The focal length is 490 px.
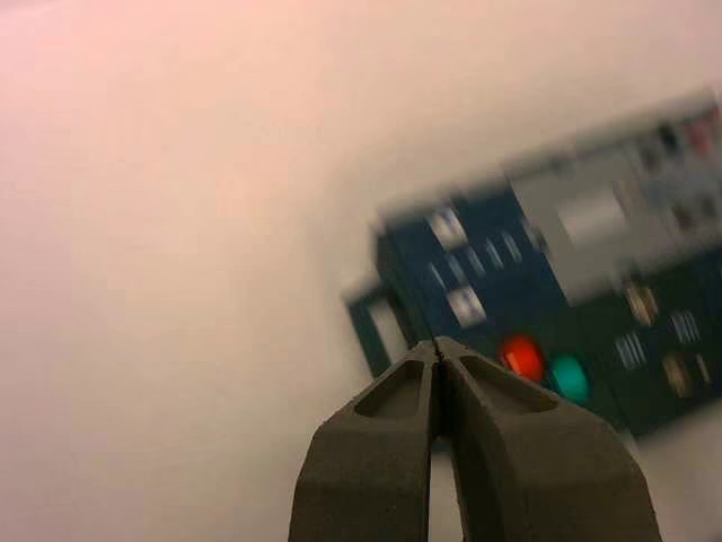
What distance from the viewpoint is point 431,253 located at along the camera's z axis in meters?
0.339

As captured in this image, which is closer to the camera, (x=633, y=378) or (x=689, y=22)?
(x=633, y=378)

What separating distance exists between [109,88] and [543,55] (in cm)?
41.8

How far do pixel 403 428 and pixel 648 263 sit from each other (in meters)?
0.325

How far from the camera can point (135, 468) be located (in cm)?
39.3

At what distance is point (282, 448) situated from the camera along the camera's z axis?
393mm

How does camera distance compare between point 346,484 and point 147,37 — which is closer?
point 346,484

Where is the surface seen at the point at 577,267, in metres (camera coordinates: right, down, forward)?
(0.155, -0.003, 0.337)

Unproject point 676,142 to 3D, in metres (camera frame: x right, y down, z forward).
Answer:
(0.246, -0.100, 0.360)

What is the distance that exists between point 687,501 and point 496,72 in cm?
41.9

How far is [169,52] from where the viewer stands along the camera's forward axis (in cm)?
48.5

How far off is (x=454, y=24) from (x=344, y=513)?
0.516 m

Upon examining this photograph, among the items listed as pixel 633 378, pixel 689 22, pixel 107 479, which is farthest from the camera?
pixel 689 22

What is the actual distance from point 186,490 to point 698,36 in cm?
64.7

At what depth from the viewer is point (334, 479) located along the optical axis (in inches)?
2.79

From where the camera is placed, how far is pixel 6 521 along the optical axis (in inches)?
15.15

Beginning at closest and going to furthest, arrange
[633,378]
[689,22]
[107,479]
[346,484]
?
[346,484] → [633,378] → [107,479] → [689,22]

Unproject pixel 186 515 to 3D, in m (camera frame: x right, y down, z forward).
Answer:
(-0.133, 0.188, 0.385)

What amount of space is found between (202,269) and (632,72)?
456 millimetres

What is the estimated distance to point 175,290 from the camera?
1.396 feet

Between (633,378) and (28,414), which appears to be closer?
(633,378)

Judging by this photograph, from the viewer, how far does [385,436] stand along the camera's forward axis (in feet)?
0.265

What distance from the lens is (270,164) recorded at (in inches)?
17.83
